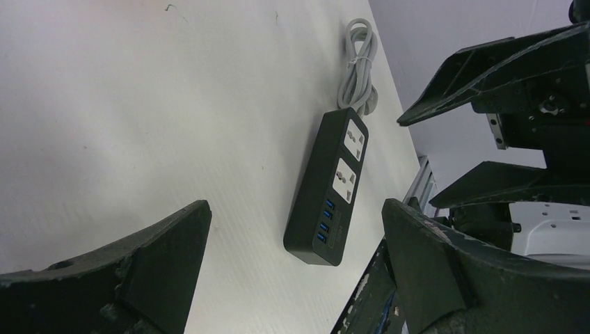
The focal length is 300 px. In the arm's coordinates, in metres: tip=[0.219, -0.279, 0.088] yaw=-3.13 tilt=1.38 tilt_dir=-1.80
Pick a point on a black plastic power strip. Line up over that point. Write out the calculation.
Black plastic power strip: at (314, 239)
Going straight down, the gripper lands at: (199, 226)
Offset right in the picture: about 0.088 m
Offset up in the picture: about -0.002 m
Picture right, in the arm's axes = (cos(yaw), sin(yaw)) = (cos(-3.13), sin(-3.13)) = (-1.000, -0.012)
Picture up, in the arm's axes = (-sin(yaw), cos(yaw)) = (0.012, -1.000)
Move = offset right * picture right + offset up * picture up = 0.088 * (-1.000, -0.012) + (-0.002) * (0.012, -1.000) = (-0.088, 0.001) m
Target = tip + move = (0.219, -0.279) + (-0.088, 0.001) = (0.131, -0.278) m
Length of the move = sqrt((-0.088)^2 + 0.001^2) = 0.088 m
Lined up before moving (within 0.02 m)? 0.088 >= 0.02, so no
